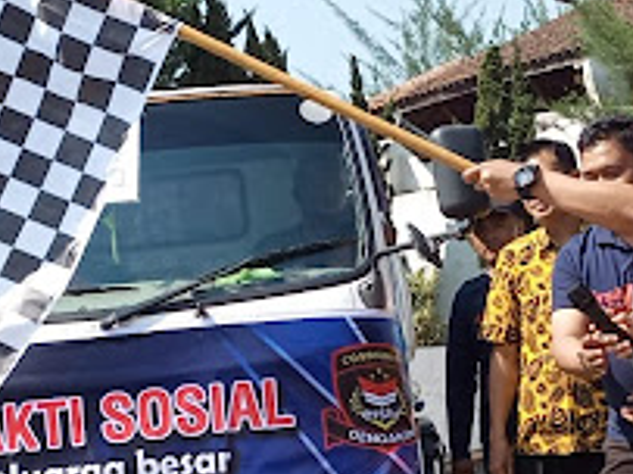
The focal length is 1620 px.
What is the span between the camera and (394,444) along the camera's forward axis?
5.26 metres

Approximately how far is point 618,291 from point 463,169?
1.14 meters

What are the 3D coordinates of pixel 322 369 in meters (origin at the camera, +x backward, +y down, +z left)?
(-5.25, 0.43, -0.02)

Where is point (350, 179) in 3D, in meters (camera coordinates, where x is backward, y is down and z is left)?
(-6.00, -0.21, -0.13)

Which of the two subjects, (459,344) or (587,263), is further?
(459,344)

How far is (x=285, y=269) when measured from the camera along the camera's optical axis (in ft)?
18.7

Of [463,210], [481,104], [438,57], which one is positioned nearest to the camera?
[463,210]

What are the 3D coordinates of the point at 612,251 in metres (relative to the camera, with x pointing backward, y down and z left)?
(-5.25, 0.04, -0.95)

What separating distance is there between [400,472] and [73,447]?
106 centimetres

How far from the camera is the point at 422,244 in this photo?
540 centimetres

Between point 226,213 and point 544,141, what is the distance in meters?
1.41

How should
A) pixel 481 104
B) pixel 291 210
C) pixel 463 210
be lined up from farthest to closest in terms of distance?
pixel 481 104 → pixel 291 210 → pixel 463 210

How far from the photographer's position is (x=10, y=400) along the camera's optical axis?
207 inches

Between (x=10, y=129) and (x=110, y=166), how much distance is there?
338 mm

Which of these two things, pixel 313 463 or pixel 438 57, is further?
pixel 438 57

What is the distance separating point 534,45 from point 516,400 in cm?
1807

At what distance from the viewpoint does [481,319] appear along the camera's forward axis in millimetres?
6566

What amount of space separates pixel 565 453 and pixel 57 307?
182 cm

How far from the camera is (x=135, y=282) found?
5708 mm

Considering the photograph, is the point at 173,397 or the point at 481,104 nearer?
the point at 173,397

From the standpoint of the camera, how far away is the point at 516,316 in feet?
19.7

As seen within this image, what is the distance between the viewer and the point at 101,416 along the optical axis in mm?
5236

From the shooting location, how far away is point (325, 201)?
19.4 ft
